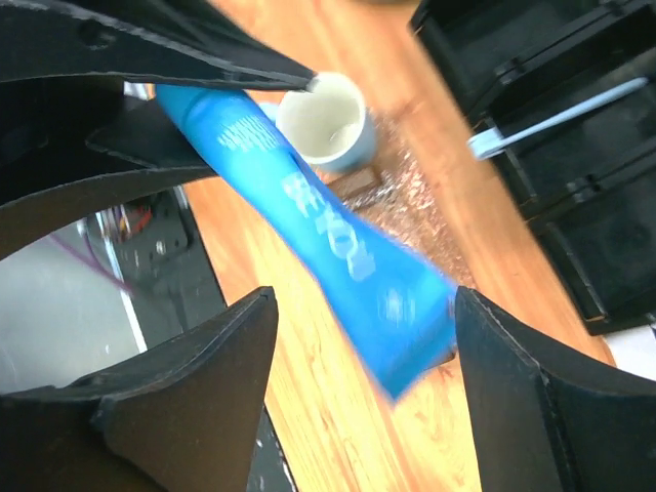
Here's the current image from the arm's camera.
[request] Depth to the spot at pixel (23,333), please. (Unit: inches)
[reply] 24.8
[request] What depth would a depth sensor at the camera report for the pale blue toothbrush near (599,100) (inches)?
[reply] 15.5
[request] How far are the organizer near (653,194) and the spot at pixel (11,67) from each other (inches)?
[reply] 18.9
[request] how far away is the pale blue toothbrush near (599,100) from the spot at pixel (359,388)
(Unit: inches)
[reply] 14.9
